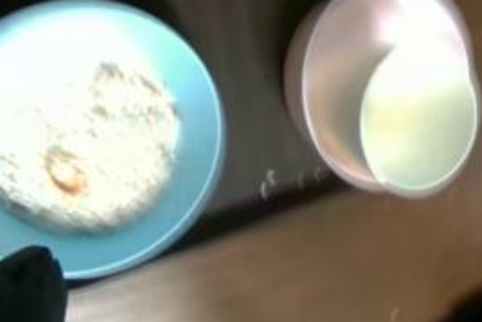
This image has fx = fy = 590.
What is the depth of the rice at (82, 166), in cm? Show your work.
Real span ≈ 7.3 cm
Opposite edges: (59, 81), (99, 229)
Span in the image = √((99 − 59)² + (229 − 81)²) = 153 px
Distance = focal length × real span ÷ span in the image = 590 × 7.3 ÷ 153 = 28.2 cm
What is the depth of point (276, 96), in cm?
34.8
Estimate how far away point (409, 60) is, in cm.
36.0
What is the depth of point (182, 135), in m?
0.299
